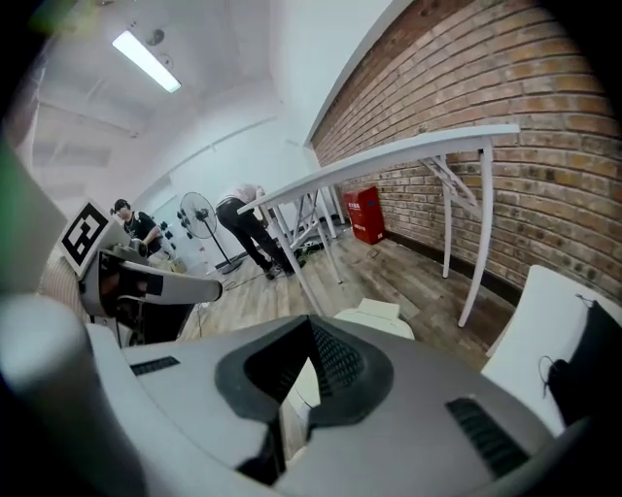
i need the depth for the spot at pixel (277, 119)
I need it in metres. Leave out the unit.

2.08

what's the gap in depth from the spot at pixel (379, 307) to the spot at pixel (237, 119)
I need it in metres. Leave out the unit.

1.58

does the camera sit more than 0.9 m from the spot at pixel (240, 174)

yes

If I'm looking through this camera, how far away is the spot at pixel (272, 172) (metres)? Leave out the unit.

2.36

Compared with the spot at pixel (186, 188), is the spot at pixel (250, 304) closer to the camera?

yes

